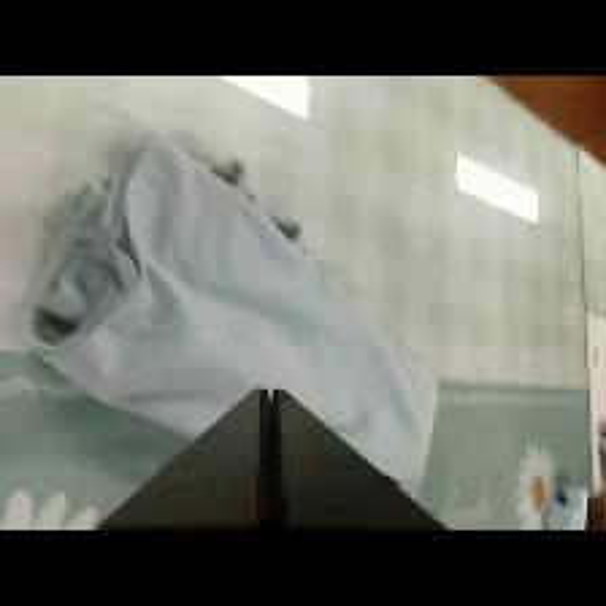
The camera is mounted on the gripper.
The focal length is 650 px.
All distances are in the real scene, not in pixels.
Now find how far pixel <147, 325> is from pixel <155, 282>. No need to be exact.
3 centimetres
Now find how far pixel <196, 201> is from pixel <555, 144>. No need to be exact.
63 centimetres
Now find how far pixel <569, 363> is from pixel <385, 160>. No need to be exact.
42 centimetres
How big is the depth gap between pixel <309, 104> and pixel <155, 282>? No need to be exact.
12 centimetres
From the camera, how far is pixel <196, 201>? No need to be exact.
43 centimetres
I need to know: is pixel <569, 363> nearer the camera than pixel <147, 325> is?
no
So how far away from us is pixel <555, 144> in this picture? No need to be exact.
87 centimetres
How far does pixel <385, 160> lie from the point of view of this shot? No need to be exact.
59 centimetres
